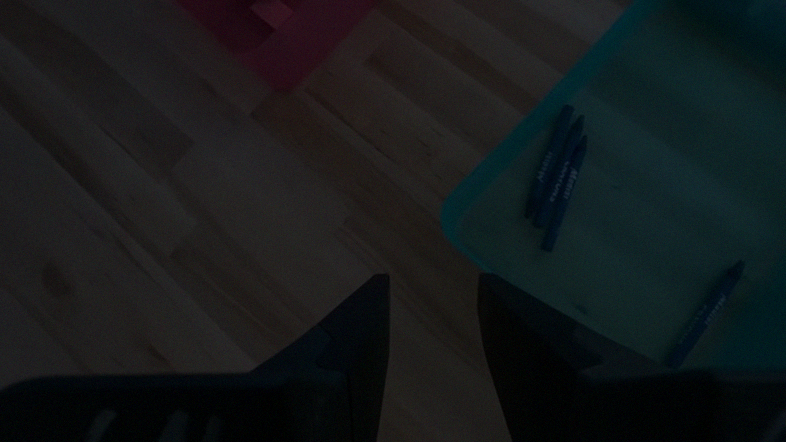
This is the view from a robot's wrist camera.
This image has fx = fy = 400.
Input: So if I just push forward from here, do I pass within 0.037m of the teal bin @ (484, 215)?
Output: no
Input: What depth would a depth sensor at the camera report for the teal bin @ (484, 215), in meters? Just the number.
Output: 0.290
